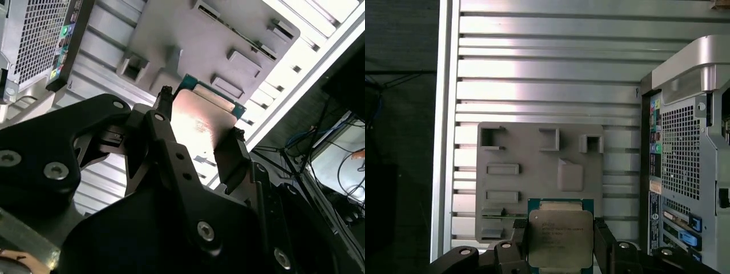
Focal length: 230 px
From the camera, how far is the cpu at <200, 121> in cm?
Answer: 14.3 cm
the spot at pixel <95, 39> further than 70 cm from cam
Reply YES or NO.
Answer: NO
Looking at this photo, is the spot at pixel <279, 158> or the spot at pixel <182, 193> farther from where the picture was taken?
Answer: the spot at pixel <279, 158>
For the spot at pixel <252, 185> and the spot at pixel <324, 29>, which is farther from the camera?
Answer: the spot at pixel <324, 29>
What is the Euclidean distance between the cpu at <200, 121> and the spot at pixel <279, 158> in cm?
Answer: 141.2 cm
